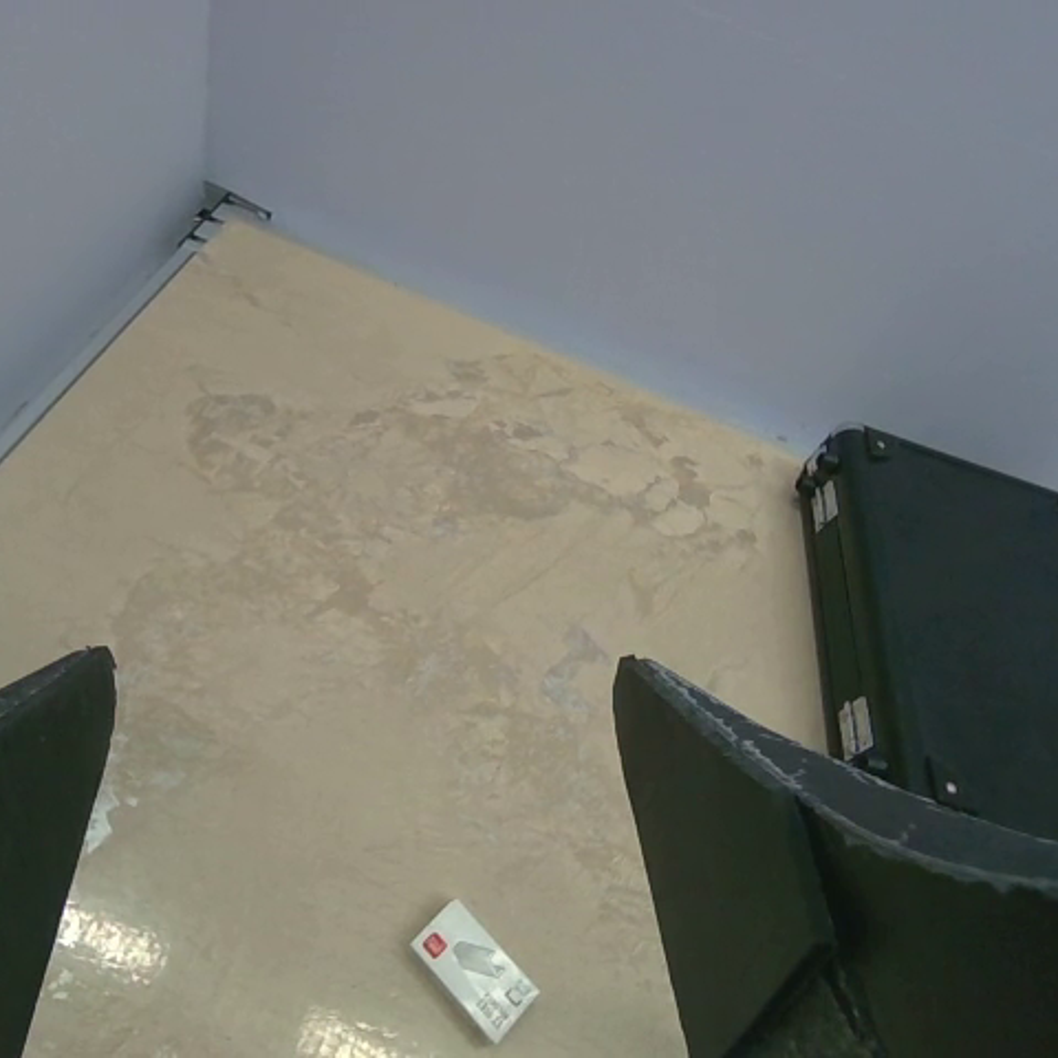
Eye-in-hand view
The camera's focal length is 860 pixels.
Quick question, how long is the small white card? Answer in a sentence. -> It's about 2 inches long.
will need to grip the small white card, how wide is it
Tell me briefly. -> About 1 inch across.
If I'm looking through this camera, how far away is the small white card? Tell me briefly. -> About 15 inches.
